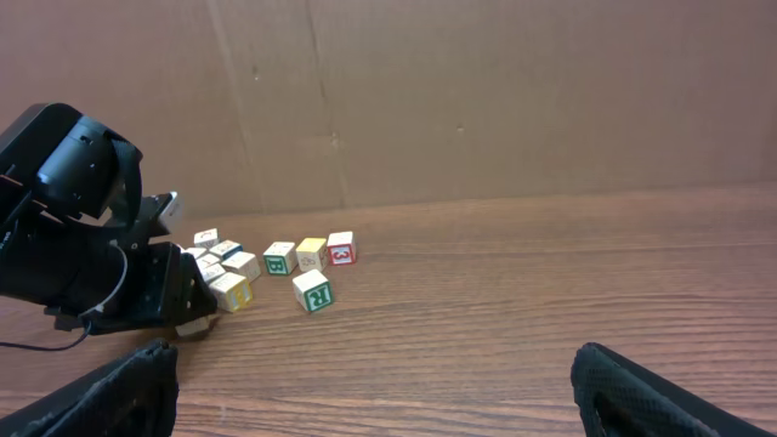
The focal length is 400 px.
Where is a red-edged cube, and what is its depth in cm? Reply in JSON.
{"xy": [341, 243], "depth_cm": 48.3}
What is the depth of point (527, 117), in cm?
55.7
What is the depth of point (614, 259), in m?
0.429
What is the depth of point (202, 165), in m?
0.660
